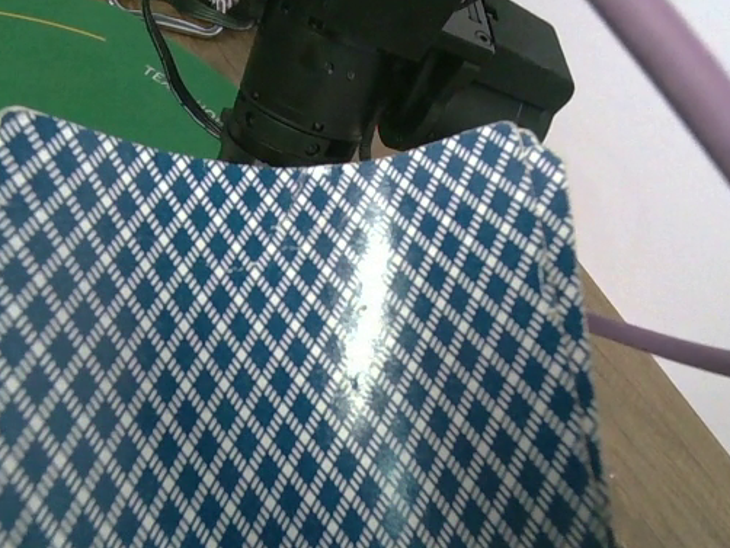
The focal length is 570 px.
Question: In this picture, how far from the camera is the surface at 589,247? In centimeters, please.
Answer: 62.3 cm.

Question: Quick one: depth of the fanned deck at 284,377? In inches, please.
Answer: 2.2 in.

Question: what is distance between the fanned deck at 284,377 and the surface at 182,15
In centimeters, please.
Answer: 53.7 cm.

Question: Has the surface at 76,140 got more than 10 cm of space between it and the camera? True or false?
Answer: False.

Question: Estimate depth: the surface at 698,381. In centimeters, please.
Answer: 59.2 cm.

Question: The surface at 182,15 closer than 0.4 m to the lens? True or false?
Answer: False.

